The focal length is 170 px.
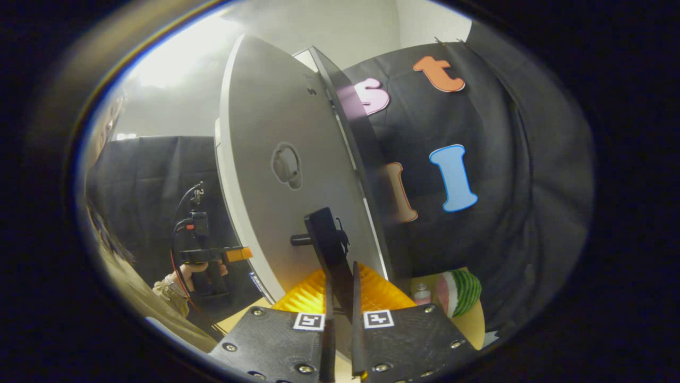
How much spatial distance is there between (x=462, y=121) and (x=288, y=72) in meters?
0.61

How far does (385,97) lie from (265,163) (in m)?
0.65

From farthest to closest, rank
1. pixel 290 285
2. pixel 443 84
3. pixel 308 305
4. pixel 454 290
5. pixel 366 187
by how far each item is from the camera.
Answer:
1. pixel 443 84
2. pixel 454 290
3. pixel 366 187
4. pixel 290 285
5. pixel 308 305

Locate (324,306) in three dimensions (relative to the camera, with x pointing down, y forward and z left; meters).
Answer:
(0.068, 0.076, 0.010)

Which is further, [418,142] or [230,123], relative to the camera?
[418,142]

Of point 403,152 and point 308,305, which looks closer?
point 308,305

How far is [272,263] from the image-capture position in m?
0.10

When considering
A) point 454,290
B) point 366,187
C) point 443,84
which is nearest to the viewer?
point 366,187

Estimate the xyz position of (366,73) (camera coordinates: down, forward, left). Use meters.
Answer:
(-0.629, 0.585, -0.111)

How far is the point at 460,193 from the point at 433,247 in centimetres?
24.3

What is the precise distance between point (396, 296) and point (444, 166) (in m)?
0.56

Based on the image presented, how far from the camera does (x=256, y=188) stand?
0.10m

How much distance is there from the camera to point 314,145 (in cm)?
18.4

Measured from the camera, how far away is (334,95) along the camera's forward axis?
0.26 metres

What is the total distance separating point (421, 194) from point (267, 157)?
0.54 metres

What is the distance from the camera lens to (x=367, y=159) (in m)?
0.28

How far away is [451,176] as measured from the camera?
49.9cm

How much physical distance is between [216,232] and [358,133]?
0.81 m

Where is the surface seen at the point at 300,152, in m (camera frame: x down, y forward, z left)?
(-0.047, 0.156, 0.039)

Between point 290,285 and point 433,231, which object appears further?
point 433,231

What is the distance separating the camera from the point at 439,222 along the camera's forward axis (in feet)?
1.74

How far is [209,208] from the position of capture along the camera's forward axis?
645 millimetres

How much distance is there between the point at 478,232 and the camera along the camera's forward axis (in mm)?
475
